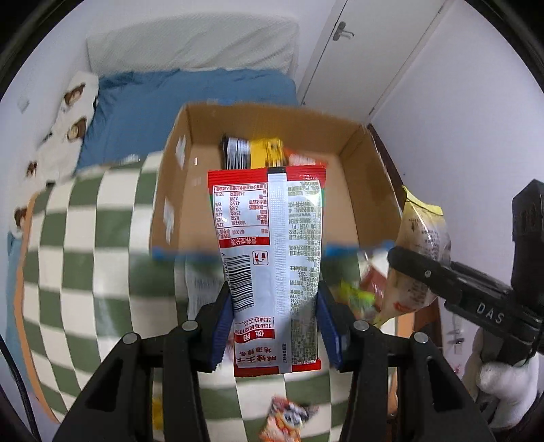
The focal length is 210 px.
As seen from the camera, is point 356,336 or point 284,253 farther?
point 284,253

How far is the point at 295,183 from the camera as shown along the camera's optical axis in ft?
0.307

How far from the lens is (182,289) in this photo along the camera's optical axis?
10.56 inches

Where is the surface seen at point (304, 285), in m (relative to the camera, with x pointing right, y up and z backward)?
(0.017, -0.029, -0.099)

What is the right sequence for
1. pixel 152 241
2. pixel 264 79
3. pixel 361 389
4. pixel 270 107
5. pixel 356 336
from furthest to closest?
1. pixel 264 79
2. pixel 270 107
3. pixel 152 241
4. pixel 356 336
5. pixel 361 389

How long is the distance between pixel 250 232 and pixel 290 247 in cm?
2.0

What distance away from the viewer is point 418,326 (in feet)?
3.342

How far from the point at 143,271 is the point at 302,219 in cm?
26.7

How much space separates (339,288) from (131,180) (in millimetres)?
395

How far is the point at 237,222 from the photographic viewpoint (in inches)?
3.77

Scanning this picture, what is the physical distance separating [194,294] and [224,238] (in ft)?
0.693

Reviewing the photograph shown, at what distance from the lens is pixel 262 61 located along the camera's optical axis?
4.035 feet

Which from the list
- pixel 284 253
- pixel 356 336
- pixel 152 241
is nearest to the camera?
pixel 356 336

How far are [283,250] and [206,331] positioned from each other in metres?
0.050

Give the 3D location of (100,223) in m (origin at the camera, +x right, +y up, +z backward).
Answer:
(-0.276, 0.007, -0.258)

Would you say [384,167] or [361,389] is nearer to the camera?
[361,389]

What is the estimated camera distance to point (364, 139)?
1.126 ft

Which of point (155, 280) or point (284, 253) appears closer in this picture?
point (284, 253)

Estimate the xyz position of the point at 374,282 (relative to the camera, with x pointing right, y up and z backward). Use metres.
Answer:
(0.189, -0.097, -0.330)

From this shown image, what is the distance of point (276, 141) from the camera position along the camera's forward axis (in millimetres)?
352

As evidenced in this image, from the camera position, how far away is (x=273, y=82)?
1242 millimetres

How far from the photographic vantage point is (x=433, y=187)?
1.120m

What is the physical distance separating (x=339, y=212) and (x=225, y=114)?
0.872 feet
